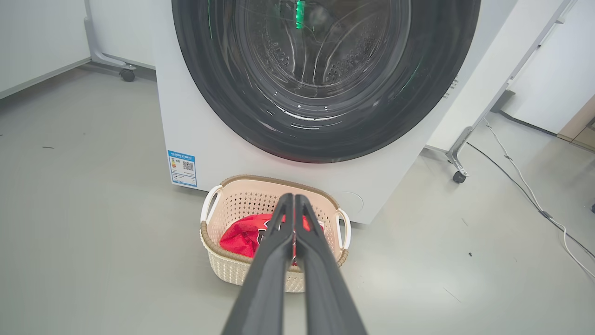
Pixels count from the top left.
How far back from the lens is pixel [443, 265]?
It's 66 cm away.
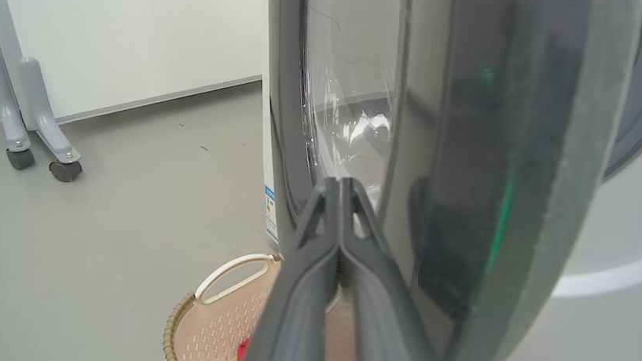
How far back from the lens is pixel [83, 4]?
It's 91 cm away.
